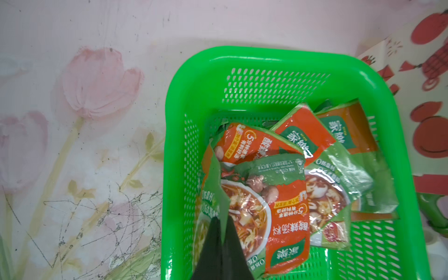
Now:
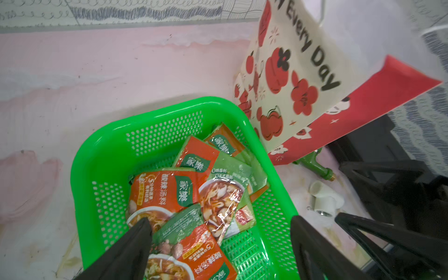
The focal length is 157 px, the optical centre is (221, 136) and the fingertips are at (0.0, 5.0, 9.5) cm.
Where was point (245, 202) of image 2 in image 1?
[342, 217]
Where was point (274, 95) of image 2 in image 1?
out of view
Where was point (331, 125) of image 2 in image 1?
out of view
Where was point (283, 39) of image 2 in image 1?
out of view
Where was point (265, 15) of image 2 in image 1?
out of view
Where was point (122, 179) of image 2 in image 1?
[200, 123]
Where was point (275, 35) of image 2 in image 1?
out of view
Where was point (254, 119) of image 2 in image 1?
[402, 115]
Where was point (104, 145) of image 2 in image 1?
[207, 72]
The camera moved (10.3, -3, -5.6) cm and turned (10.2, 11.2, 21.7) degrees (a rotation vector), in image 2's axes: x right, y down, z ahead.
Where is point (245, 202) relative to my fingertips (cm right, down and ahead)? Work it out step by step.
In image 1: (342, 217)
Lens distortion: small
Corrected for the turn = (342, 217) rotated by (-10.2, -11.2, -21.7) degrees = (330, 197)
Disparity in x = 330 − 245 = 85 px
Pixels from centre = 330 − 221 = 109 px
Depth = (focal length × move right − pixels from centre × move ahead) / disparity = (157 × 10.3 − 109 × (-5.6)) / 85 = (1617.1 − (-610.4)) / 85 = 2227.5 / 85 = 26.2 cm
Right of the camera ≈ 4.1 cm
Down from the camera ≈ 10.3 cm
Offset = (right, down, depth) − fingertips = (4.1, 10.3, 26.2) − (0.0, 5.0, 9.5) = (4.1, 5.3, 16.7) cm
Would closing now pinch that exact spot? no
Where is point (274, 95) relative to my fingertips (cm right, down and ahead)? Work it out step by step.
In image 1: out of view, so can't triangulate
Estimated depth ≈ 22.8 cm
Right of the camera ≈ 7.8 cm
Down from the camera ≈ -5.5 cm
Offset = (right, down, depth) − fingertips = (7.8, -5.5, 22.8) − (0.0, 5.0, 9.5) = (7.8, -10.5, 13.3) cm
Would closing now pinch that exact spot? no
